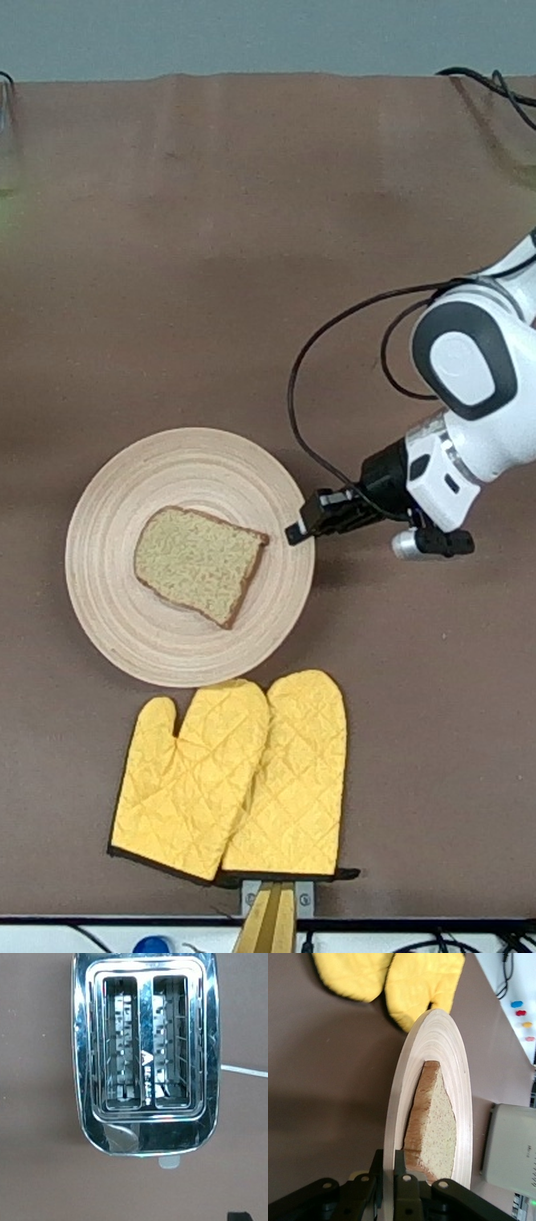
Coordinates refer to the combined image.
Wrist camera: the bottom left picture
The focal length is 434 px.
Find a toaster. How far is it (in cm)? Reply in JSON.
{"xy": [144, 1039], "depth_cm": 45.9}
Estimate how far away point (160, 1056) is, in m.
0.472
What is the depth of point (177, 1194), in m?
0.641
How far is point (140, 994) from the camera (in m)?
0.445
